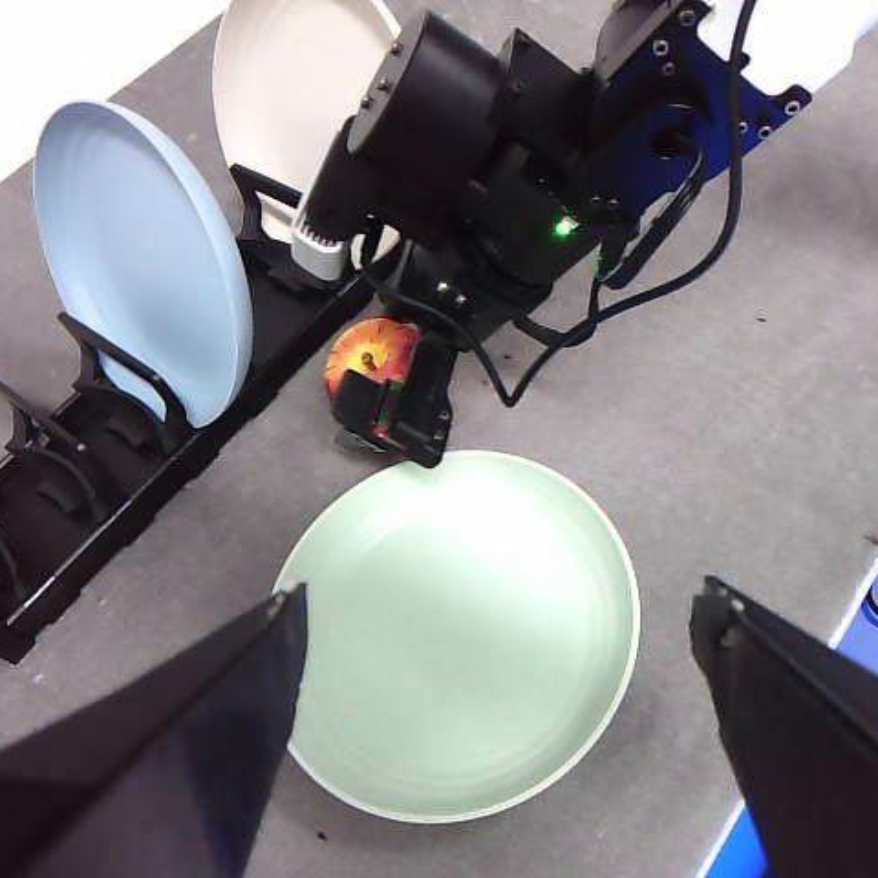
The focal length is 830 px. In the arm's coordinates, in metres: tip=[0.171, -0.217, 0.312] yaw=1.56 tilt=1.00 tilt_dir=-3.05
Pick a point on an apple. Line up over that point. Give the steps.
Apple: pixel (366, 353)
Spot straight below the gripper: below the image
Gap right in the image ~ -0.120 m
Gap up in the image ~ 0.275 m
Image right, in the arm's axes = (cos(yaw), sin(yaw)) = (cos(1.56), sin(1.56)) = (0.011, 1.000)
Image up, in the arm's axes = (-sin(yaw), cos(yaw)) = (-1.000, 0.011)
Move = gap right * image right + gap up * image up = -0.120 * (0.011, 1.000) + 0.275 * (-1.000, 0.011) = (-0.276, -0.117) m
Target = tip + move = (0.171, -0.217) + (-0.276, -0.117) = (-0.105, -0.334) m
Distance to move = sqrt((-0.276)**2 + (-0.117)**2) = 0.300 m
Lined up before the move (within 0.02 m)? 0.300 >= 0.02, so no
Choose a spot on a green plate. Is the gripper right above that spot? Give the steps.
Green plate: pixel (463, 631)
Spot straight below the gripper: below the image
Gap right in the image ~ -0.072 m
Gap up in the image ~ 0.125 m
Image right, in the arm's axes = (cos(yaw), sin(yaw)) = (cos(1.56), sin(1.56)) = (0.011, 1.000)
Image up, in the arm's axes = (-sin(yaw), cos(yaw)) = (-1.000, 0.011)
Move = gap right * image right + gap up * image up = -0.072 * (0.011, 1.000) + 0.125 * (-1.000, 0.011) = (-0.126, -0.071) m
Target = tip + move = (0.171, -0.217) + (-0.126, -0.071) = (0.045, -0.288) m
Distance to move = sqrt((-0.126)**2 + (-0.071)**2) = 0.145 m
Lined up (within 0.02 m)? 0.145 >= 0.02, so no
